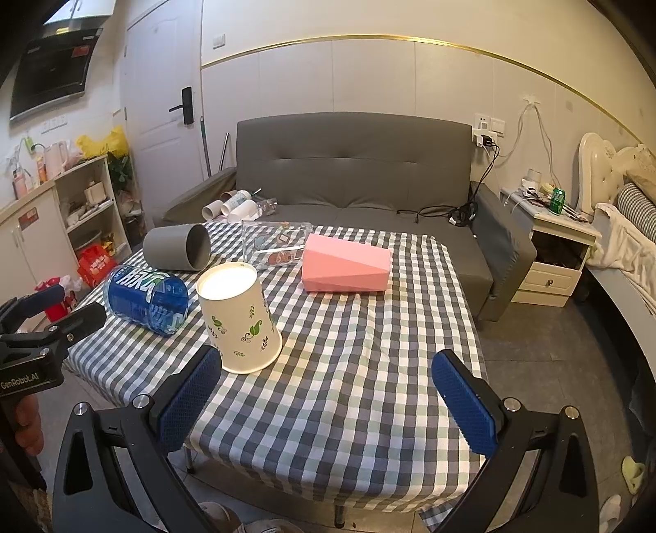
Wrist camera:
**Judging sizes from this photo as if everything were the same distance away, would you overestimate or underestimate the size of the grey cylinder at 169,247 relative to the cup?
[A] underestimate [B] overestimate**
A

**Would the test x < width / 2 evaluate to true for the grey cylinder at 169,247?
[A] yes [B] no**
A

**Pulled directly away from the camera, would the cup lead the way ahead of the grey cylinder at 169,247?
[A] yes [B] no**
B

